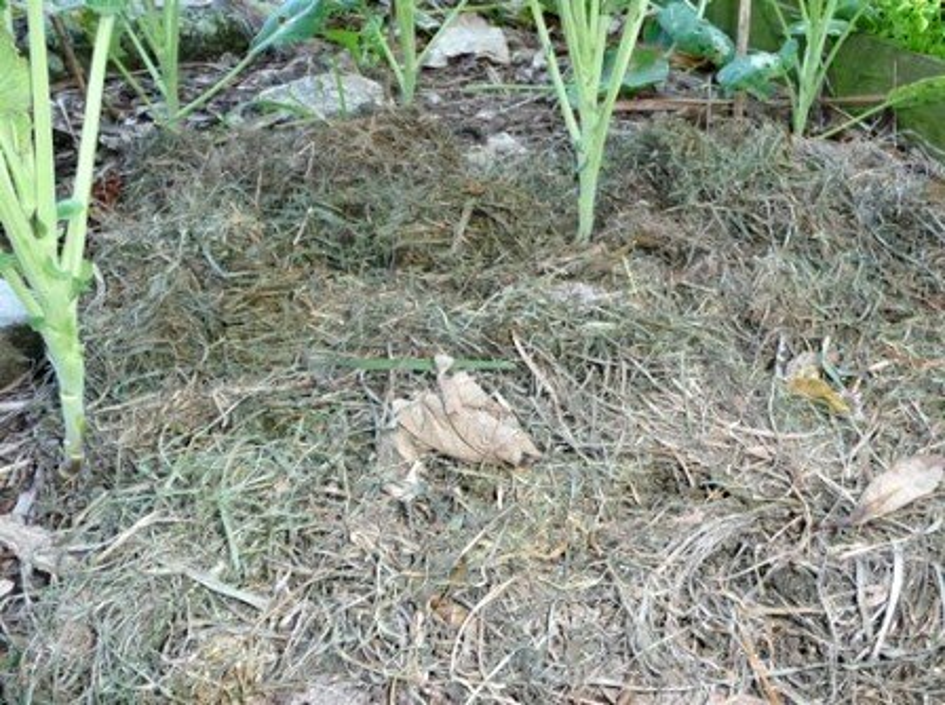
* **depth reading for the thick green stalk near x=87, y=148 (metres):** 1.32
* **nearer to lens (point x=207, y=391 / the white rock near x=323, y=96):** point x=207, y=391
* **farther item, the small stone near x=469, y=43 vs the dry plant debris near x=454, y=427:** small stone
